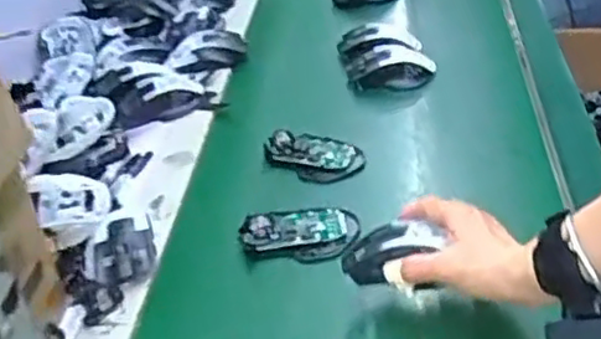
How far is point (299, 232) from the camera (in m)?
0.744
